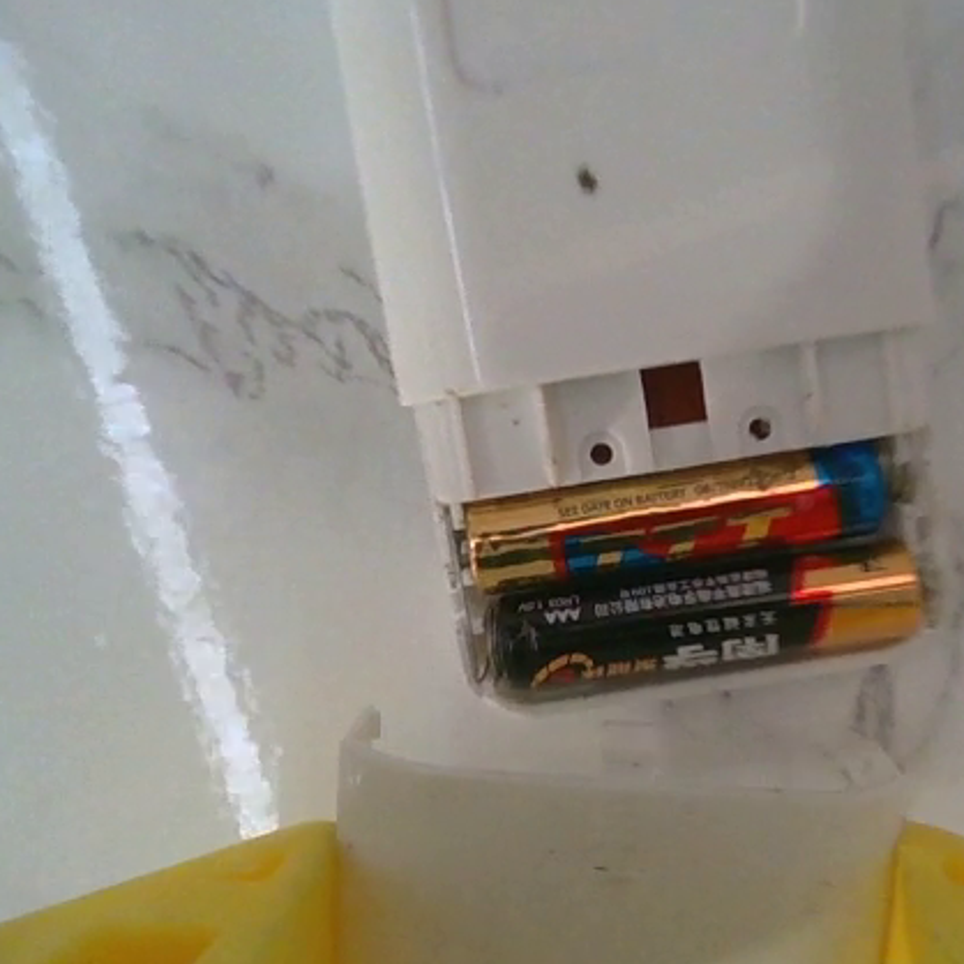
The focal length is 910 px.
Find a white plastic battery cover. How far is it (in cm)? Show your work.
Location: (672, 902)
Opposite edges: (341, 892), (886, 896)
Apparent span = sqrt((886 - 341)^2 + (896 - 892)^2) = 545 px
Physical span: about 4.9 cm
Distance from the camera = focal length * physical span / apparent span = 910 * 4.9 / 545 = 8.2 cm
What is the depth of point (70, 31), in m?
0.096
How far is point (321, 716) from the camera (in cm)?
10.5
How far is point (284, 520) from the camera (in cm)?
10.3
